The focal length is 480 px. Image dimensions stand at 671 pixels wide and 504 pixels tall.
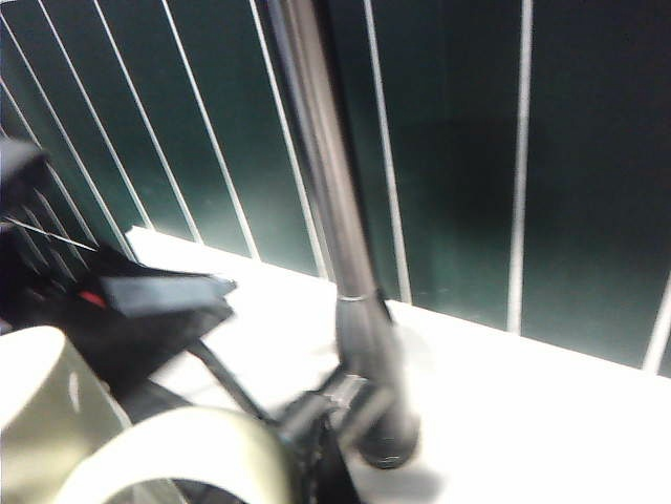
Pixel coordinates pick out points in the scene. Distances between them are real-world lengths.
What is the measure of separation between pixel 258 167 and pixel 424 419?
23.0cm

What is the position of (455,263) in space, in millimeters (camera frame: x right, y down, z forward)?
(76, 8, 319)

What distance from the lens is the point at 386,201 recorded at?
0.32 m

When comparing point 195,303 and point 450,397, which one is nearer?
point 195,303

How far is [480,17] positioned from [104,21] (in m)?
0.32

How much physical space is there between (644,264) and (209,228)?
0.37 meters

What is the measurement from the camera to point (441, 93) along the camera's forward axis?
0.840 ft

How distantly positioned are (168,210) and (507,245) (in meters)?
0.36

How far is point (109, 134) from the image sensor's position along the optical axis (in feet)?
1.60

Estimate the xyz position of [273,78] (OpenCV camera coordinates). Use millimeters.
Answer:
(-46, -116, 322)

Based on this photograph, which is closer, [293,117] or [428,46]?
[293,117]

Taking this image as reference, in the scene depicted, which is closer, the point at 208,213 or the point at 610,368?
the point at 610,368

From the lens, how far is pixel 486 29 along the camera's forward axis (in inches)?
8.88

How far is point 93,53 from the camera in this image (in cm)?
42.2

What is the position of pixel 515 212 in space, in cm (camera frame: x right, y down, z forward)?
(9.9, -2.1, 27.1)

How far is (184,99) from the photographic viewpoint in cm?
38.8

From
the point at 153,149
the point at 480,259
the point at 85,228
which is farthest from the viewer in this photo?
the point at 85,228

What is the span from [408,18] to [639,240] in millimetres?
162

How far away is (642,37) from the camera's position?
0.19 m

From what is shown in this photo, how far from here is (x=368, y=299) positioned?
25.4 centimetres

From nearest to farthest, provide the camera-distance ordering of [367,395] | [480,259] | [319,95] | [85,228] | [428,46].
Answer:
[319,95]
[428,46]
[367,395]
[480,259]
[85,228]

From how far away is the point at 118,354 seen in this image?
244 mm

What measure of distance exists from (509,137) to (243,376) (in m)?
0.29
